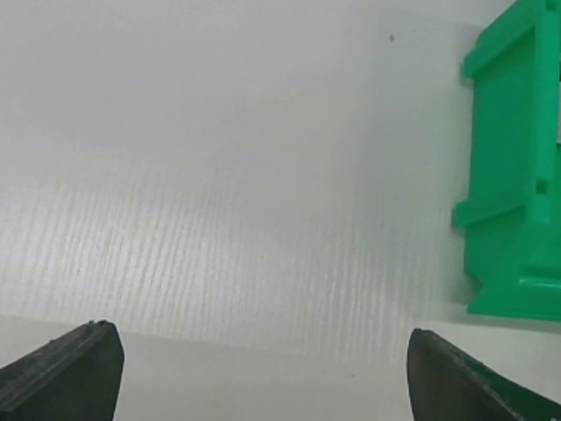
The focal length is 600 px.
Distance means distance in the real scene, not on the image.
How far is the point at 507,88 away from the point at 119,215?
0.682 feet

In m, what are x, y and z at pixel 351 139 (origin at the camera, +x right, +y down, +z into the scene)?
(0.039, -0.039, 0.341)

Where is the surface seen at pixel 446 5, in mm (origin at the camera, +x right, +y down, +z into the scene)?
(100, -122, 374)

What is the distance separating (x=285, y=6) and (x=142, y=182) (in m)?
0.13

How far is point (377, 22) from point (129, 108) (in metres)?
0.15

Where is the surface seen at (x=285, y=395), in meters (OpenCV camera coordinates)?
(0.002, 0.096, 0.303)

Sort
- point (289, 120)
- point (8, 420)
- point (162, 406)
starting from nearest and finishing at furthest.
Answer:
point (8, 420) → point (162, 406) → point (289, 120)

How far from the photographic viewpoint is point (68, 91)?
315 millimetres

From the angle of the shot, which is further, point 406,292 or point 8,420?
point 406,292

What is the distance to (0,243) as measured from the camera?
0.29 m

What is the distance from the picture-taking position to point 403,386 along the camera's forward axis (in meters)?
0.32

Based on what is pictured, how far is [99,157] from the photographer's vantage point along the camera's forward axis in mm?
311

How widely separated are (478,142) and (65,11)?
234 mm

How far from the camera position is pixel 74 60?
0.32 m

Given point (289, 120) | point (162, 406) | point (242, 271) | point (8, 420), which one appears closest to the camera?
point (8, 420)

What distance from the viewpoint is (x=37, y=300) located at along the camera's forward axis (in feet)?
0.95

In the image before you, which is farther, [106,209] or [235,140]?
[235,140]

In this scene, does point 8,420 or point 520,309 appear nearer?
point 8,420

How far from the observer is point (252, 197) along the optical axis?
12.70 inches

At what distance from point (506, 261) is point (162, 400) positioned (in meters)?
0.18

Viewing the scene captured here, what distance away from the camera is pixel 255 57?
34.1 cm

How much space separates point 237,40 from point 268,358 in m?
0.17

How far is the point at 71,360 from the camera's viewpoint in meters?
0.11
